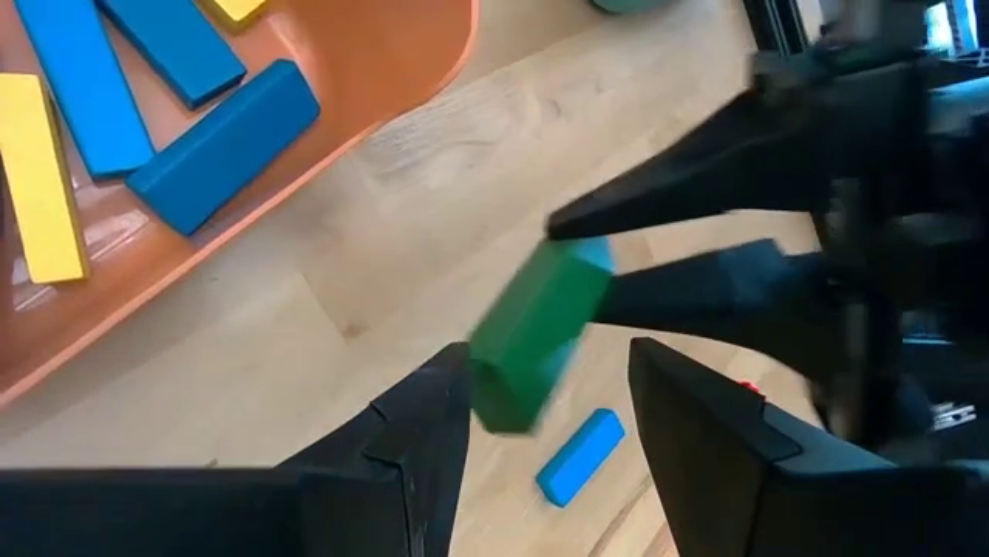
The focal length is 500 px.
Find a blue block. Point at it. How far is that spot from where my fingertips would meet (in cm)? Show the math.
Where the fingertips would meet: pixel (545, 370), depth: about 11.0 cm
Blue block: pixel (227, 147), depth: about 21.8 cm
Forward = object depth - fingertip depth = 21.8 - 11.0 = 10.8 cm
Right of the fingertips: about -12.9 cm
Down from the fingertips: about -7.8 cm
Distance = sqrt(forward^2 + right^2 + down^2) = sqrt(10.8^2 + (-12.9)^2 + (-7.8)^2) = 18.5 cm
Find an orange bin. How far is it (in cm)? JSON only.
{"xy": [376, 48], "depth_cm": 22.1}
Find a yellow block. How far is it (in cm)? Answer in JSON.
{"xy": [39, 183], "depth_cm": 17.9}
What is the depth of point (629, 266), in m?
0.402
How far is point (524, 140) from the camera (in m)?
0.345
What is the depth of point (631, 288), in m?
0.161
